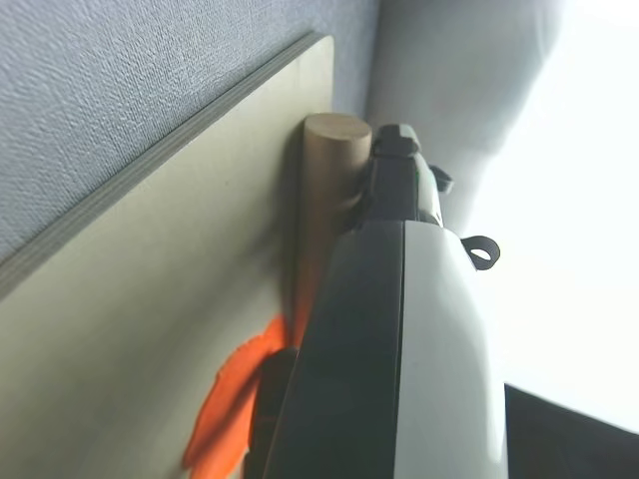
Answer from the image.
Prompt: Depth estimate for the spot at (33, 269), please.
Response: It's roughly 4.8 centimeters from the lens.

